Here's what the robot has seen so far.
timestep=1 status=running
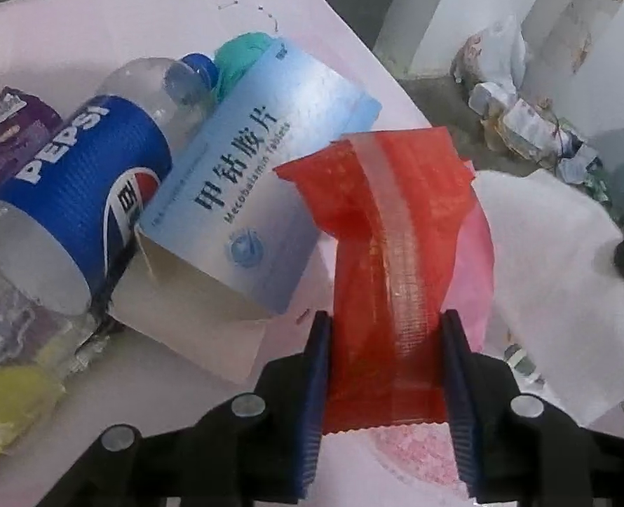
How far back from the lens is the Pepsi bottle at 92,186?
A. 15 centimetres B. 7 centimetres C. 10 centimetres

A

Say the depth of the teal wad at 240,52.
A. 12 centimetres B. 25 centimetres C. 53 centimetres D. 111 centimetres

B

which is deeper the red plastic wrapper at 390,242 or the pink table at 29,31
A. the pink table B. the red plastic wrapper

A

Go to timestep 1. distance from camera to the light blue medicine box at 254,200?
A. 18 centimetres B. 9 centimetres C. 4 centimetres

A

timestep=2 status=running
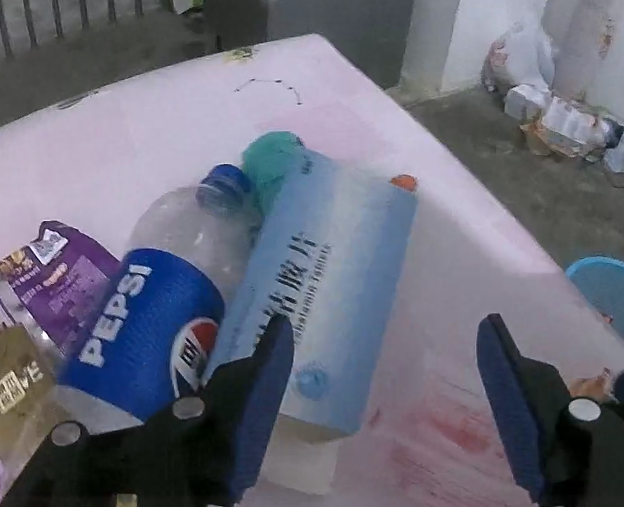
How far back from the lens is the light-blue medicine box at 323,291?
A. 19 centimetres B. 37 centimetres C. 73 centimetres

A

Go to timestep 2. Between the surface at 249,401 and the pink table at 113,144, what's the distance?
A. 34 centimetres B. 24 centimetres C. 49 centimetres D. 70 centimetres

A

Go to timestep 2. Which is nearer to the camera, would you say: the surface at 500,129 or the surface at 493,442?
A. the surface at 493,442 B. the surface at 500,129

A

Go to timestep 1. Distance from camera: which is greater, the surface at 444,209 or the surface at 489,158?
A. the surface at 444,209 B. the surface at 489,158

B

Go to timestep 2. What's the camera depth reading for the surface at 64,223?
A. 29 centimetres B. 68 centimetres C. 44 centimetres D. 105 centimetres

A

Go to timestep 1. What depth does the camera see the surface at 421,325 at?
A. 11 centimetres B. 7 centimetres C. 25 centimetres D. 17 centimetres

A

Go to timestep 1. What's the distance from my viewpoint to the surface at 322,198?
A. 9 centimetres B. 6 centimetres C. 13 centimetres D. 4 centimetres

C

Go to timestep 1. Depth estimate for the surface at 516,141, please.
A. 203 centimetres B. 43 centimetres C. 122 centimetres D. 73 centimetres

C

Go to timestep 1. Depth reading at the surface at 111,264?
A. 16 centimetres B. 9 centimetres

A

